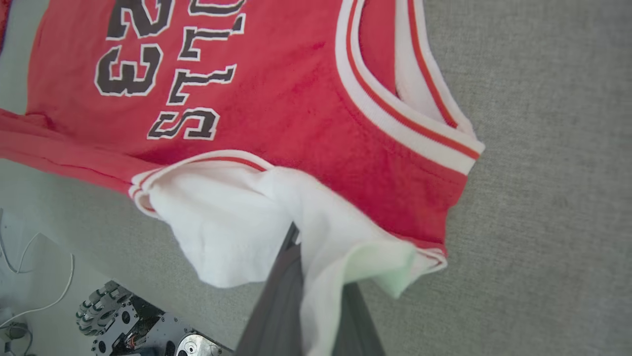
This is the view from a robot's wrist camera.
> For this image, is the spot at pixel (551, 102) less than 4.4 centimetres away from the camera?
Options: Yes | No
No
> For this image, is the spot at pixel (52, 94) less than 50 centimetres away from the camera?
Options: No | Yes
Yes
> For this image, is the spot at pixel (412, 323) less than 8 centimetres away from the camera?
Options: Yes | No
No
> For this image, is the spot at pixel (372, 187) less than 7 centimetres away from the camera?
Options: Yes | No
No
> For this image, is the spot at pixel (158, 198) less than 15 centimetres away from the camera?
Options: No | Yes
Yes
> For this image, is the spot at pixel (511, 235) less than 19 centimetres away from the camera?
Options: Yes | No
Yes
